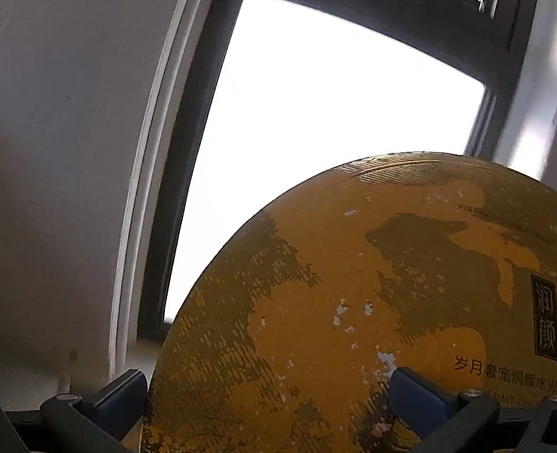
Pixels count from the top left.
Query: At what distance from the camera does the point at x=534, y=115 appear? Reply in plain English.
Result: Its depth is about 512 millimeters.
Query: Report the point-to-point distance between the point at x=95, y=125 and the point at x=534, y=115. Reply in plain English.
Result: Around 679 millimeters.
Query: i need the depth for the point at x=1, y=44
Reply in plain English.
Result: Estimated at 501 millimeters.
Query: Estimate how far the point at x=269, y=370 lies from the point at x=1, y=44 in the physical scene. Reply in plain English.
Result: 714 millimeters
